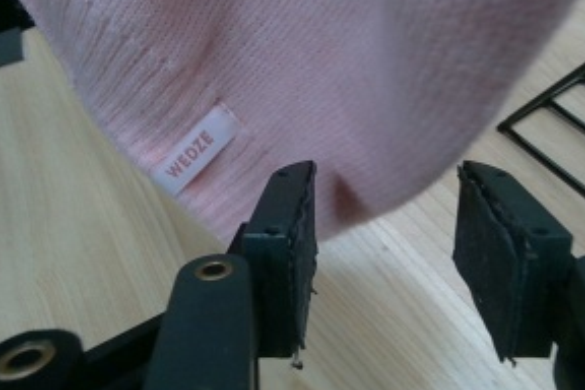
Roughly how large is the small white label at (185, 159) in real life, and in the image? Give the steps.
Actual size ≈ 3.7 cm
Opposite edges: (160, 185), (231, 114)
Size in the image = √((231 − 160)² + (185 − 114)²) = 100 px
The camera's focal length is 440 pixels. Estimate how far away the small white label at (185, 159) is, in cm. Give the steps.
Depth = focal length × actual size / size in the image = 440 × 3.7 / 100 = 16.3 cm
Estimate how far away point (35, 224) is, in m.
0.234
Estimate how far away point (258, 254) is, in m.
0.072
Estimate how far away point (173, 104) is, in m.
0.153
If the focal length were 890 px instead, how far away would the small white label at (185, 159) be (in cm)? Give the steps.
Depth = focal length × actual size / size in the image = 890 × 3.7 / 100 = 32.9 cm
